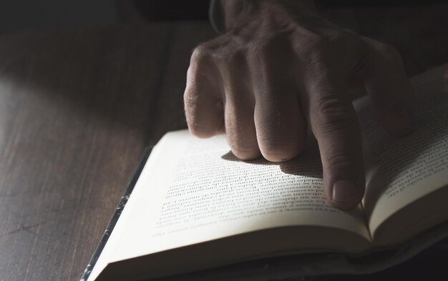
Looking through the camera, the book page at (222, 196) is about 0.40 m away.
